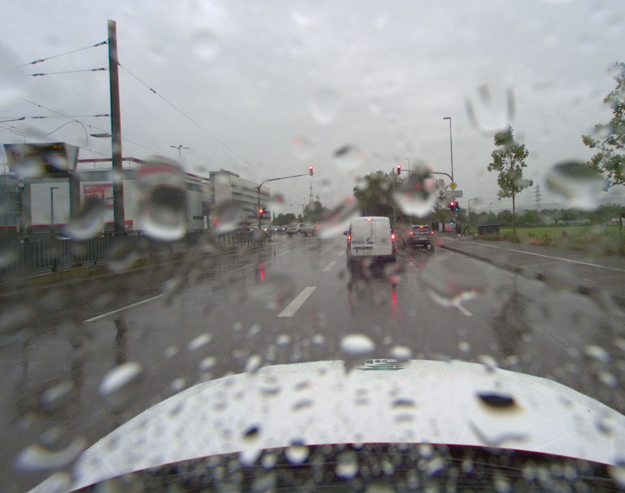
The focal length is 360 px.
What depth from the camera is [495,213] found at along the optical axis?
94.9 ft

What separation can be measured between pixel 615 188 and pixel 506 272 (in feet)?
24.0

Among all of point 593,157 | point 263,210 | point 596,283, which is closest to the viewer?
point 596,283

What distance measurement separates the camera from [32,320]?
10.3 meters

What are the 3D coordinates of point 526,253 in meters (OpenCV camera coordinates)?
(8.87, 0.28, 13.89)

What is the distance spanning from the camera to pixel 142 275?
12.6m

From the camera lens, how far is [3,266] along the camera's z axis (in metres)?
9.61

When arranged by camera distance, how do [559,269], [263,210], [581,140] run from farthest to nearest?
[263,210], [581,140], [559,269]

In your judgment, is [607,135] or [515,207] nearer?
[607,135]

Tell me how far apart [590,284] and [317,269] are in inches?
306

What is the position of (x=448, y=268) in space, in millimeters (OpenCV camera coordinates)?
(12116, 1906, 30697)

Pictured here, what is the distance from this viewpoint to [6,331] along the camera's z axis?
9.55 meters

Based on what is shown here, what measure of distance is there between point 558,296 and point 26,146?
14.1 m

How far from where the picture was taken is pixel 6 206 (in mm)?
39479

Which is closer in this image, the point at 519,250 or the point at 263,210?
the point at 519,250

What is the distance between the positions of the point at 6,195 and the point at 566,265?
47.0 m

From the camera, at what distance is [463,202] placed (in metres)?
30.0

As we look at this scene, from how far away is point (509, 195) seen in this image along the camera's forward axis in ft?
76.6

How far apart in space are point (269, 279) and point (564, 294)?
7.18m

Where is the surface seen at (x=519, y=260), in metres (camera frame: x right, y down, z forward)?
(7.36, 0.49, 12.00)

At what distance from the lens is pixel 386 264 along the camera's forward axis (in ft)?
39.8

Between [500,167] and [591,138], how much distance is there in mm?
11298

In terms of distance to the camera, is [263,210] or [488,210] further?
[263,210]
